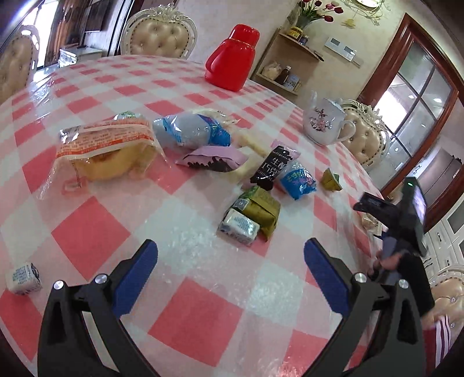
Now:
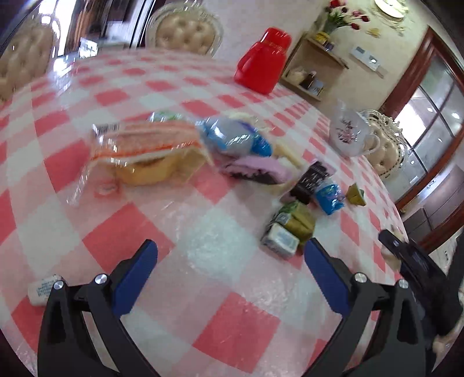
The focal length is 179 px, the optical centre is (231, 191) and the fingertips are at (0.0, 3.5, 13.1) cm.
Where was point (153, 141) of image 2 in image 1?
[107, 137]
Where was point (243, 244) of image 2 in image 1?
[199, 231]
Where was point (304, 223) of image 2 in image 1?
[265, 208]
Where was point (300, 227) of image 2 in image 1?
[260, 212]
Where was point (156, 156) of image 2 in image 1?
[108, 150]
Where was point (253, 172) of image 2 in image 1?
[208, 160]
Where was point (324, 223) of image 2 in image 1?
[293, 208]
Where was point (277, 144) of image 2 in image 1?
[240, 135]
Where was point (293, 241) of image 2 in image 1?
[253, 226]
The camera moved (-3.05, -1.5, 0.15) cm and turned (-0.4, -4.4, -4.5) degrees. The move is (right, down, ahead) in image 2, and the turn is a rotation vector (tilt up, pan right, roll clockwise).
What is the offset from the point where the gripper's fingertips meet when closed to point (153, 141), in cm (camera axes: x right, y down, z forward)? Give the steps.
Match in image 1: (107, 137)
Lens distortion: too large to triangulate
Depth by eye ≈ 12.3 cm
Right of the camera ≈ -5.9 cm
Down from the camera ≈ -3.8 cm
From the fingertips = (right, down, depth) - fingertips = (-5.9, -3.8, 12.3) - (0.0, 3.5, 13.1) = (-5.9, -7.3, -0.8) cm
If I closed now, would that point be between the fingertips? no
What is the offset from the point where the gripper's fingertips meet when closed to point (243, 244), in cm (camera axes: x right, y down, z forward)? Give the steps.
Match in image 1: (199, 231)
Lens distortion: small
With the camera's turn undone = (199, 231) rotated by (0.4, 4.4, 4.5) degrees = (210, 227)
Disparity in x = 210 - 243 = -33 px
Pixels from centre = 210 - 231 = -21 px
Depth = (focal length · move right - pixels from centre · move ahead) / disparity = (179 · (-3.05) - (-21) · 0.15) / (-33) = (-545.95 - (-3.15)) / (-33) = -542.8 / (-33) = 16.4 cm
Right of the camera ≈ 1.2 cm
Down from the camera ≈ 5.1 cm
From the fingertips = (right, down, depth) - fingertips = (1.2, 5.1, 16.4) - (0.0, 3.5, 13.1) = (1.2, 1.6, 3.3) cm
If I closed now, would that point be between the fingertips? no
